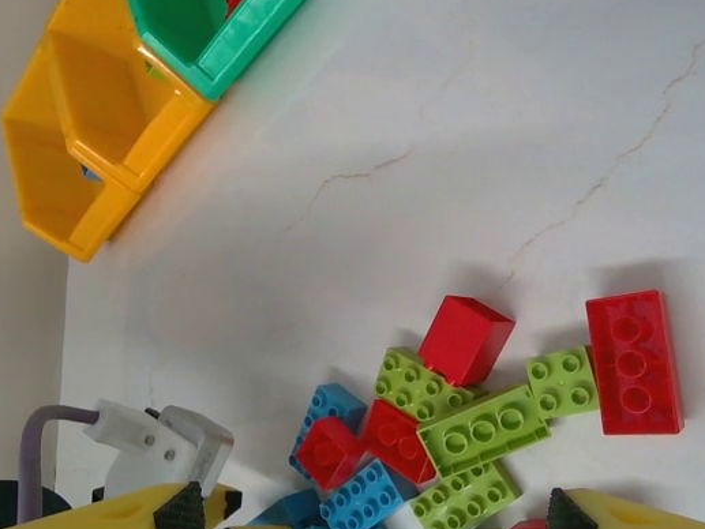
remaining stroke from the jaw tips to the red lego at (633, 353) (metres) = 0.14
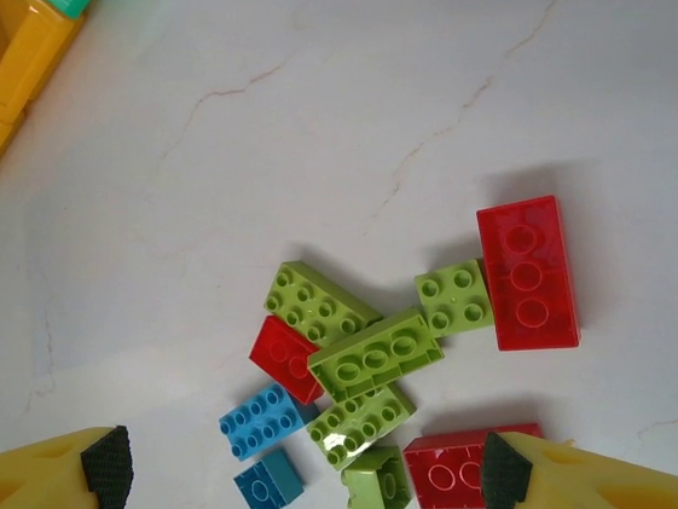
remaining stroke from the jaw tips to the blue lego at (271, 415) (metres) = 0.16
